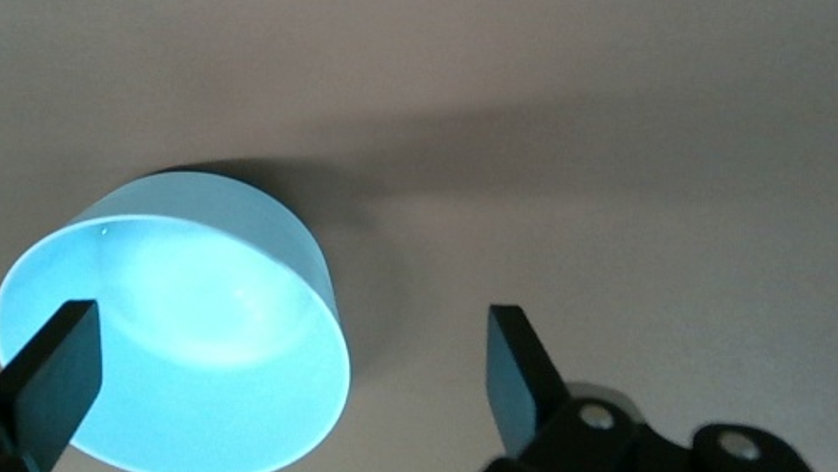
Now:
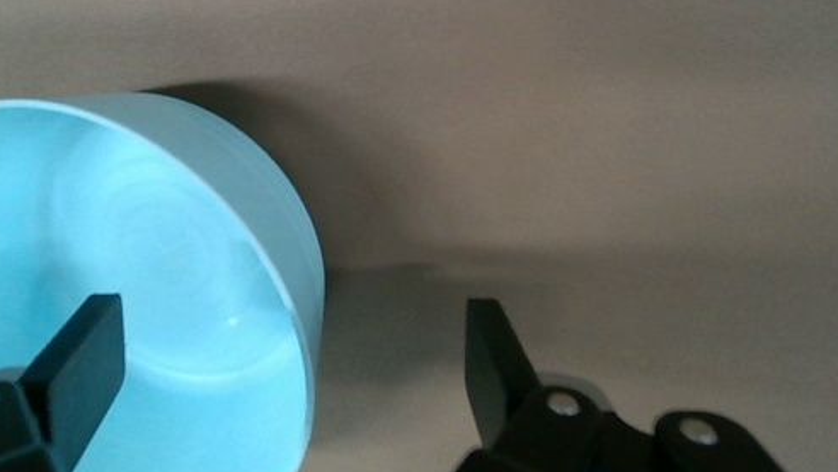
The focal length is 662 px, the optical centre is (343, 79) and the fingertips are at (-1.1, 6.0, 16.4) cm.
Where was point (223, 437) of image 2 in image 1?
[268, 393]
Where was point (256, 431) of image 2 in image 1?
[296, 387]
